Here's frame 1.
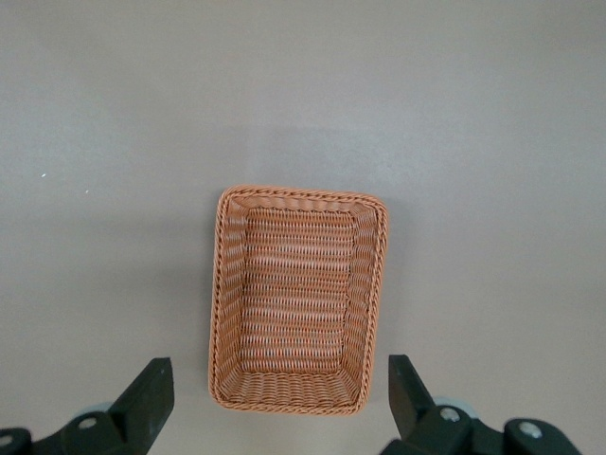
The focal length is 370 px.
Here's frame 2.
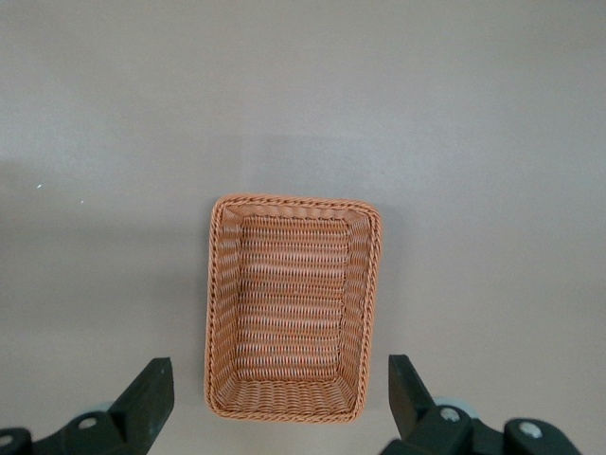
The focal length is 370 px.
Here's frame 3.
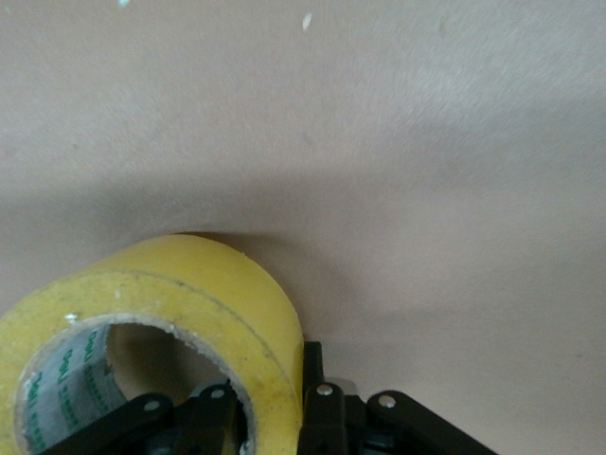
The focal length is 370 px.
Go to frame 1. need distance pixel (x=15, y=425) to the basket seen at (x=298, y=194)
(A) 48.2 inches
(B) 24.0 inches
(B)
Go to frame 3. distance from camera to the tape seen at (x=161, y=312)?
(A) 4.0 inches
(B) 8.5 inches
(A)
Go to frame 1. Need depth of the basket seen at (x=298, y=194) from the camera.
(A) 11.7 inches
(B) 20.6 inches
(B)
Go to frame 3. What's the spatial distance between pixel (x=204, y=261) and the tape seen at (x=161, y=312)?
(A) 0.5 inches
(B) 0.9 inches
(B)
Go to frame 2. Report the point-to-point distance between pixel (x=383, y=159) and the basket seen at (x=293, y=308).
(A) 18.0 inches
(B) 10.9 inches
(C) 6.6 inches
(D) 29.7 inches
(B)
